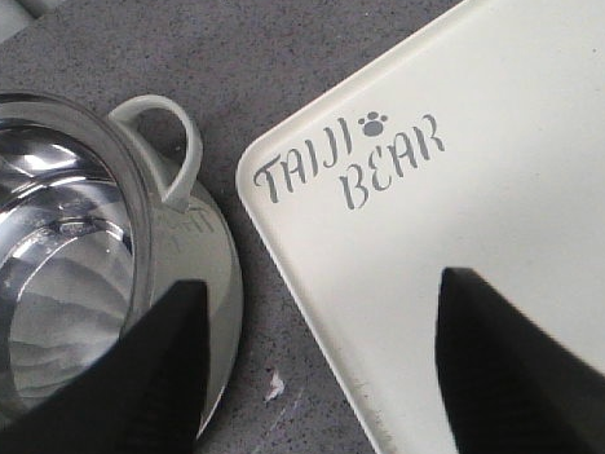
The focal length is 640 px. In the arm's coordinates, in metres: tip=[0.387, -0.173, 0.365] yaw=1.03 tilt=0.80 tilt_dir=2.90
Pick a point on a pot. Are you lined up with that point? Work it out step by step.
Pot: at (23, 247)
Spot straight below the gripper: (452, 377)
Error right in the image: about -0.284 m
Error up in the image: about 0.087 m
Image right, in the arm's axes = (cos(yaw), sin(yaw)) = (cos(1.03), sin(1.03)) = (0.515, 0.857)
Image up, in the arm's axes = (-sin(yaw), cos(yaw)) = (-0.857, 0.515)
Move = error right * image right + error up * image up = -0.284 * (0.515, 0.857) + 0.087 * (-0.857, 0.515) = (-0.221, -0.199) m
New position = tip + move = (0.387, -0.173) + (-0.221, -0.199) = (0.166, -0.372) m
Length of the move = sqrt((-0.221)^2 + (-0.199)^2) = 0.297 m
Lined up (within 0.02 m)? 0.297 >= 0.02, so no
